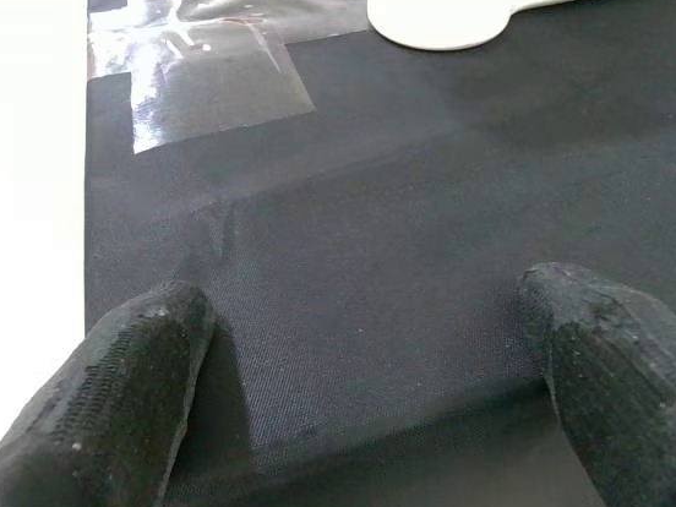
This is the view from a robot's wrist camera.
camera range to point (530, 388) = 96 millimetres
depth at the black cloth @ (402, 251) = 118 millimetres
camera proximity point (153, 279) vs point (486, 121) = point (153, 279)
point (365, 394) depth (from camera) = 95 millimetres
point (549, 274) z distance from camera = 88 millimetres
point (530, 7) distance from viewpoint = 203 millimetres
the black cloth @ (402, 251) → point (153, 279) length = 58 millimetres
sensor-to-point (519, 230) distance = 121 millimetres
